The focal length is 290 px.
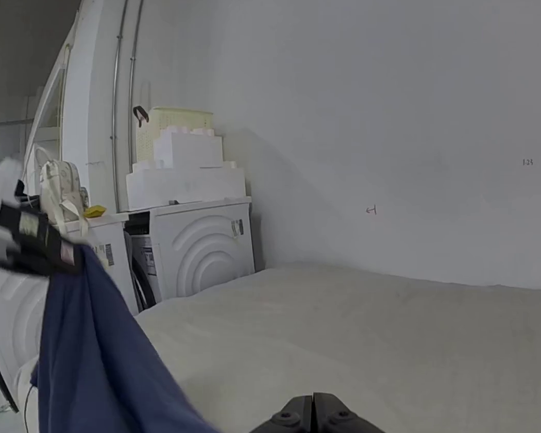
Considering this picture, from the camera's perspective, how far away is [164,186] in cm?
117.0

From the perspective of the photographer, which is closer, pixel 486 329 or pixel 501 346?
pixel 501 346

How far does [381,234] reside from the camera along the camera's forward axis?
46.62 inches

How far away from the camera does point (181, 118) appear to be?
145.4cm

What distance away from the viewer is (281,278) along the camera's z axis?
1.133 metres

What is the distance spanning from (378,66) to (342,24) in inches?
12.29

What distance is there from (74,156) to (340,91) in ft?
5.175

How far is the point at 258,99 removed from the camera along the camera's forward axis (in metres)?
1.571

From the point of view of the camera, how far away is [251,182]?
64.99 inches

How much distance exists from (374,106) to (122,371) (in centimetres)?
125.2

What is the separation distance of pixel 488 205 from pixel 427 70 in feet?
1.963

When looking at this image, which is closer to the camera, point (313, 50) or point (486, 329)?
point (486, 329)

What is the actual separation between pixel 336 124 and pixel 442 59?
0.554 meters

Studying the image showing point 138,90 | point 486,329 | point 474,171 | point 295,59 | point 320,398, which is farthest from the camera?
point 138,90

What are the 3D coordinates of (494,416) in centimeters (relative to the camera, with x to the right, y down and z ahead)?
(32.6, 28.5, 26.9)

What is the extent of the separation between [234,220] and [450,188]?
96.3 centimetres

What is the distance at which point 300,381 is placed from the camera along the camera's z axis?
462 mm

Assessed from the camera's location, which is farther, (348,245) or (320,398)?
(348,245)

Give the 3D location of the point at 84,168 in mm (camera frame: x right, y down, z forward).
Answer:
(-1179, -343, 1645)

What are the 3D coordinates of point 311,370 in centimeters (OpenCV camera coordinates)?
(7.2, 28.7, 49.1)

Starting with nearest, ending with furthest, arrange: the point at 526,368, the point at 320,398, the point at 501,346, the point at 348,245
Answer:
the point at 320,398
the point at 526,368
the point at 501,346
the point at 348,245

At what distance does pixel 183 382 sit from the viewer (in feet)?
1.608

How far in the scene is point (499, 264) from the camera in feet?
2.828
